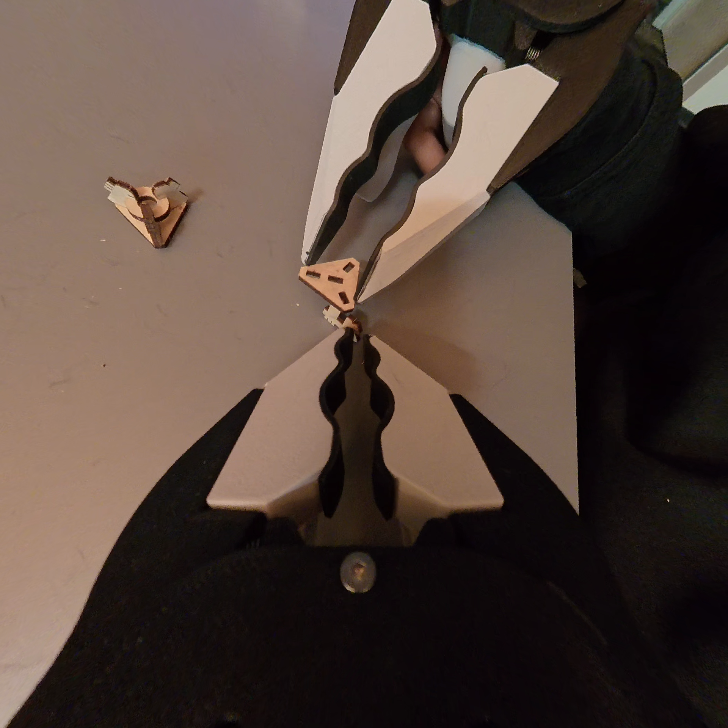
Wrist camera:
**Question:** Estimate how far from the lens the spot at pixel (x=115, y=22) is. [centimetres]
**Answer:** 17.2 centimetres

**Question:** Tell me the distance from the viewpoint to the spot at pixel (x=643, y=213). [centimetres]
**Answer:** 21.4 centimetres

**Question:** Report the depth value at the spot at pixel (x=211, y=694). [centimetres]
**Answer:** 3.8 centimetres

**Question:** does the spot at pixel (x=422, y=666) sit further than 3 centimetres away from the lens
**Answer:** yes

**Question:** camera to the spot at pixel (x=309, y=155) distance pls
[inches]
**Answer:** 7.4 inches

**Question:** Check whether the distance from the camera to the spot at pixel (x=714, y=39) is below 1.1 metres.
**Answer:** no

